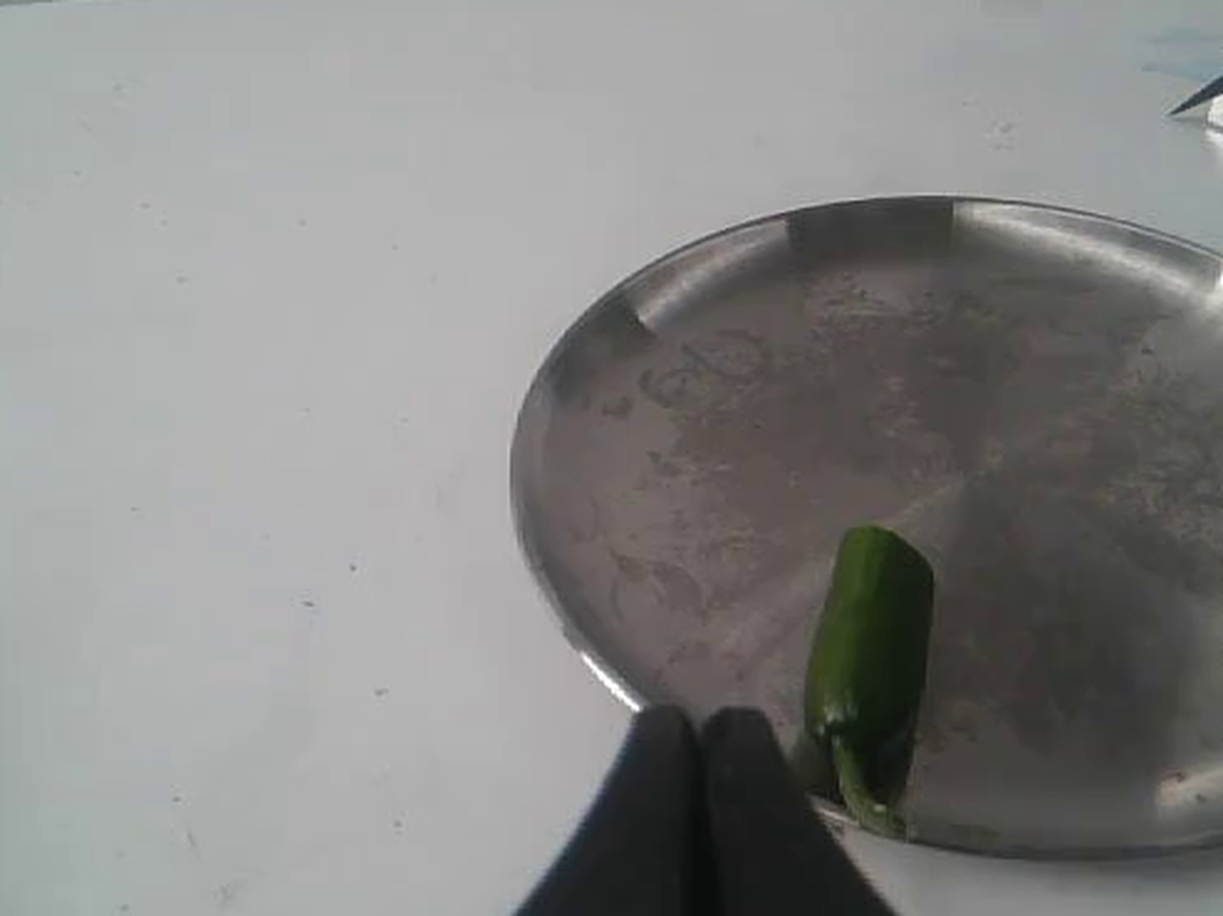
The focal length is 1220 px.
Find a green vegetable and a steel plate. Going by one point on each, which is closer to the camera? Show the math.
Green vegetable: at (870, 644), depth: about 26.9 cm
Steel plate: at (1189, 513), depth: about 32.7 cm
Comparison: 26.9 < 32.7
Answer: green vegetable
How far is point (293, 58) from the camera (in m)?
0.588
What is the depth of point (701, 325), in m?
0.392
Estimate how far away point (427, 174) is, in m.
0.492
